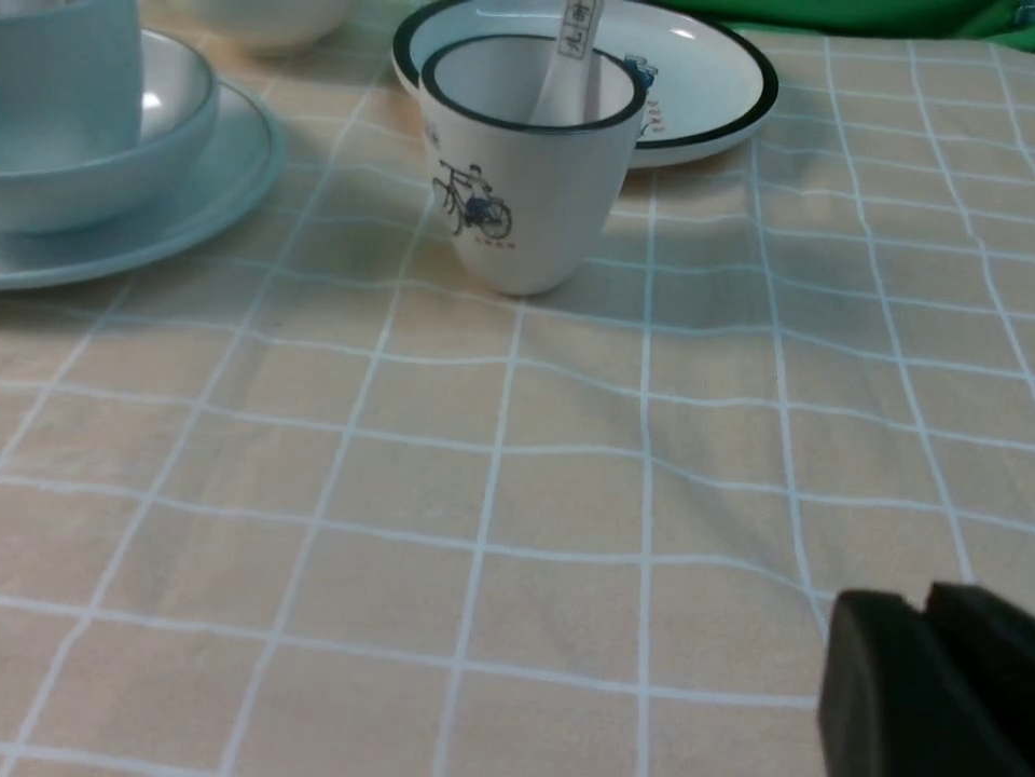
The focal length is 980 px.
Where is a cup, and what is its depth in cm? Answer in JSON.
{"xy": [524, 176], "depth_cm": 32.2}
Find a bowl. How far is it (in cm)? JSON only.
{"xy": [31, 195], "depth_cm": 31.7}
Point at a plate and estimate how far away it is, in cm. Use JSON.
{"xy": [706, 71], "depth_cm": 51.6}
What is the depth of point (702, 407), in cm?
33.6
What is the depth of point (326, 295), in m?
0.361
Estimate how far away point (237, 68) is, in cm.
49.0
